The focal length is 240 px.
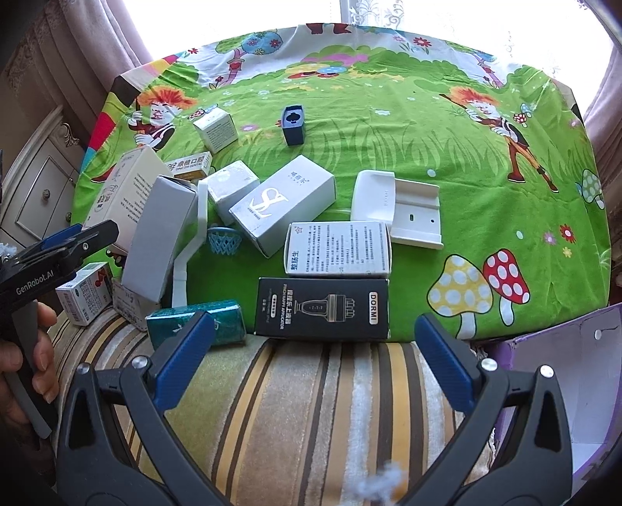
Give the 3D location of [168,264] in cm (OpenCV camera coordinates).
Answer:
(-10.3, 1.6, 14.6)

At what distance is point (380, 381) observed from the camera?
0.387 feet

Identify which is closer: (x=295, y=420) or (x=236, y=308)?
(x=295, y=420)

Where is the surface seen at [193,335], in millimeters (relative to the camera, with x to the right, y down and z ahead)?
(-51, 39, 86)

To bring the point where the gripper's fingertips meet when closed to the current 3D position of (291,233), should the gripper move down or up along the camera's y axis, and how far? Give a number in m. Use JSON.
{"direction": "up", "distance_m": 0.042}

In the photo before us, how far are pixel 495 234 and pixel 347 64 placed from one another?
16.55 inches

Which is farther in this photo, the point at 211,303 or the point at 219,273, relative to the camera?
the point at 219,273

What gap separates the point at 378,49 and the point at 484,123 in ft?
0.95

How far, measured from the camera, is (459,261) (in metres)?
0.18

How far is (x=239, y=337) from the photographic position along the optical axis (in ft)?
0.49

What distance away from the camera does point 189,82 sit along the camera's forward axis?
389 mm

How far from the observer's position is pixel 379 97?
307mm

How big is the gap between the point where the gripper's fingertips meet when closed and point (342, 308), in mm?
18

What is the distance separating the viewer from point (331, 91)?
12.89 inches

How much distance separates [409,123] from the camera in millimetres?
270

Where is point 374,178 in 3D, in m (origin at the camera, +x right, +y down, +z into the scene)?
(0.052, -0.055, 0.198)

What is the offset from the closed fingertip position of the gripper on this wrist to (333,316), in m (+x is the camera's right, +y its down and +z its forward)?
(0.010, 0.008, 0.008)

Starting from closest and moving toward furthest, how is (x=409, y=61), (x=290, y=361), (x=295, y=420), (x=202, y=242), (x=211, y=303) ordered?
(x=295, y=420) < (x=290, y=361) < (x=211, y=303) < (x=202, y=242) < (x=409, y=61)

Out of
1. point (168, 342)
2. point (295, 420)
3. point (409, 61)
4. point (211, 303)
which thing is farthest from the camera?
point (409, 61)

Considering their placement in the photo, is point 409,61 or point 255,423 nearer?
point 255,423

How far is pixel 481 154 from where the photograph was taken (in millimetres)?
239

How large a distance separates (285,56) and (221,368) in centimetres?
58.4

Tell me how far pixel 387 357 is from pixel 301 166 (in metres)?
0.16

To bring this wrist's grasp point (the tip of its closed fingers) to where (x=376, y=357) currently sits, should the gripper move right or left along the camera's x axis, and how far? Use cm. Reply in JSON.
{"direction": "right", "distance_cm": 3.8}

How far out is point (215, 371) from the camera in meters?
0.12

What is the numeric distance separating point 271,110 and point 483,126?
0.33 metres

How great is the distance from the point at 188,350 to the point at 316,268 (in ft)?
0.30
